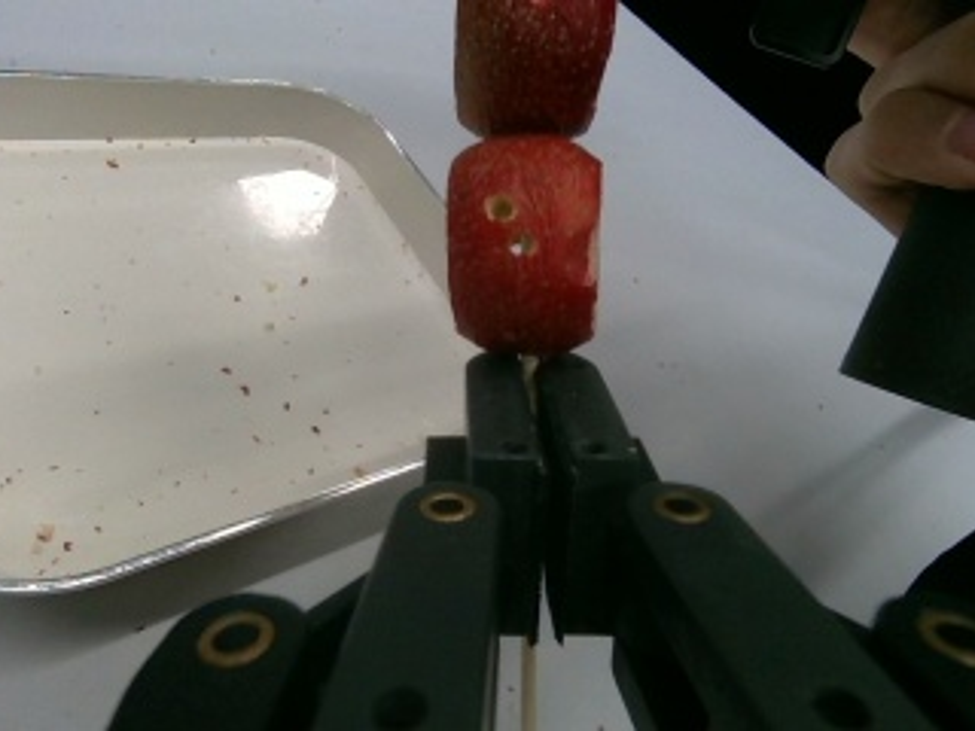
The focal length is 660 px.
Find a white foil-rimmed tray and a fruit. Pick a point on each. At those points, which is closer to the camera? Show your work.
White foil-rimmed tray: at (150, 351), depth ≈ 15.9 cm
Fruit: at (522, 175), depth ≈ 8.6 cm
Depths: 8.6 < 15.9
Answer: fruit
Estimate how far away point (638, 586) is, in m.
0.067
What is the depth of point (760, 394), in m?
0.243
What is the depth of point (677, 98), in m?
0.417
